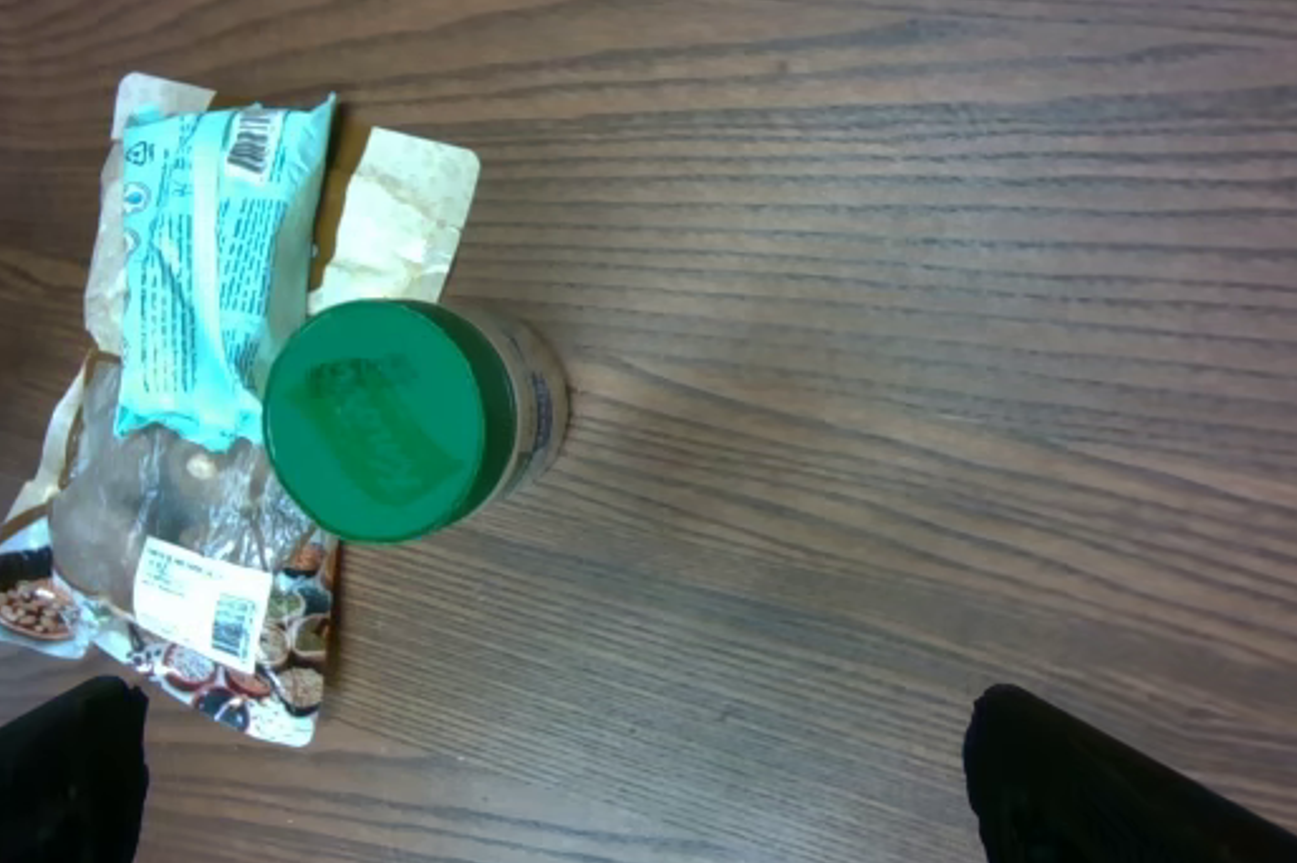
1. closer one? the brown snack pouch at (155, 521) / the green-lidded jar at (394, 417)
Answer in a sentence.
Weighing the brown snack pouch at (155, 521) against the green-lidded jar at (394, 417) for camera distance, the nearer is the green-lidded jar.
